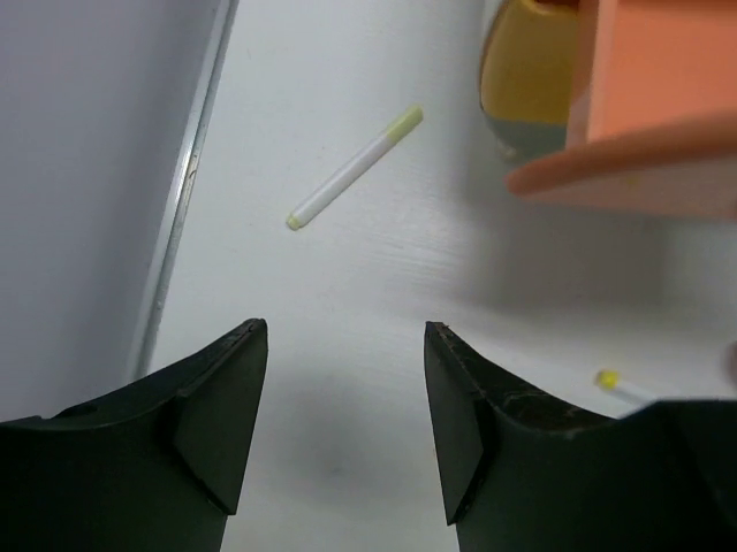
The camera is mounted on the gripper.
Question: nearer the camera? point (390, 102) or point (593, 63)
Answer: point (593, 63)

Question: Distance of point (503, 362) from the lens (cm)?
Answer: 30.6

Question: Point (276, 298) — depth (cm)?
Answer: 33.0

